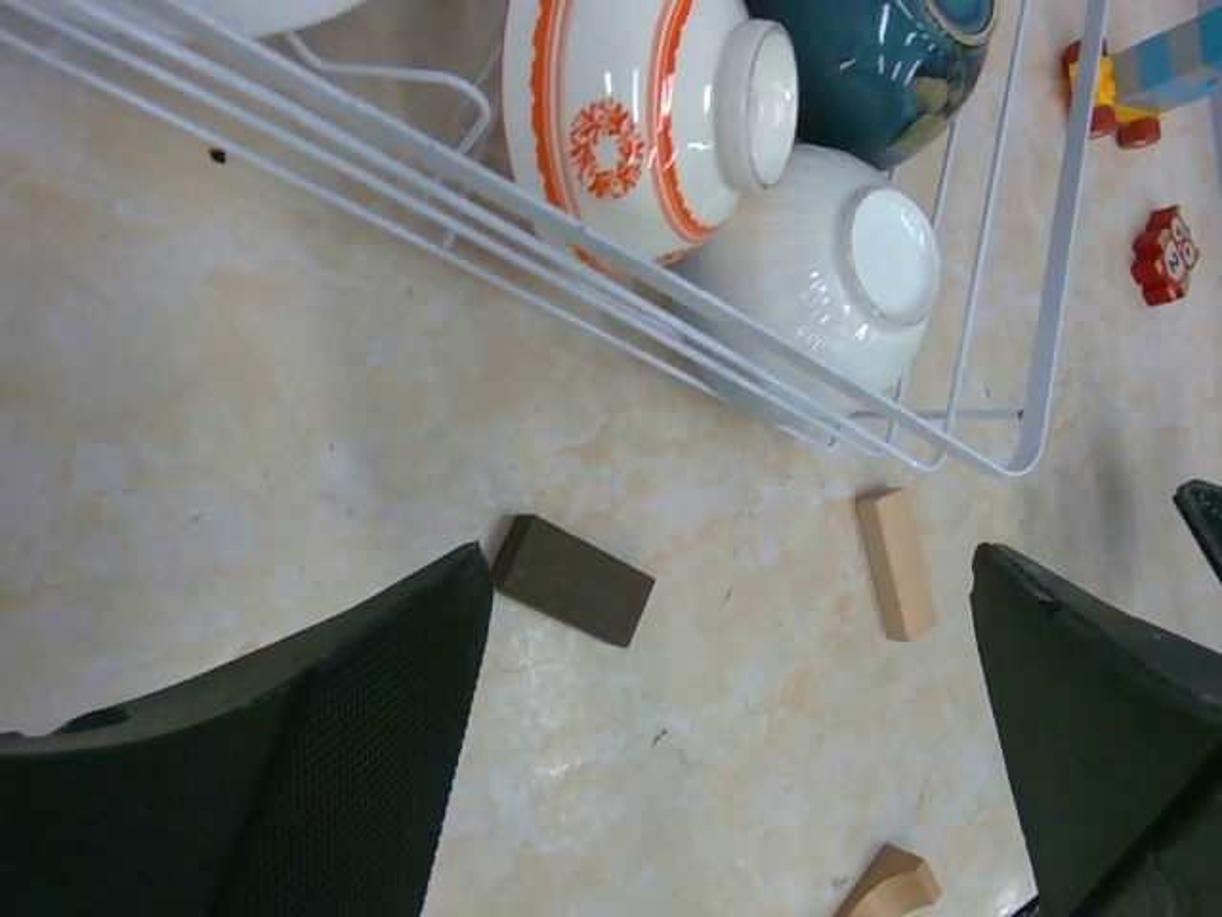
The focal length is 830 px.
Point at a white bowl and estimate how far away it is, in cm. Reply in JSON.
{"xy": [648, 81], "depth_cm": 22.5}
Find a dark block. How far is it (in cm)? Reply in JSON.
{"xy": [558, 574], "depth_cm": 30.5}
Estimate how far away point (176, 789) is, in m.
0.065
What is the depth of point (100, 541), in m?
0.235
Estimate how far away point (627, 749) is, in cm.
33.3
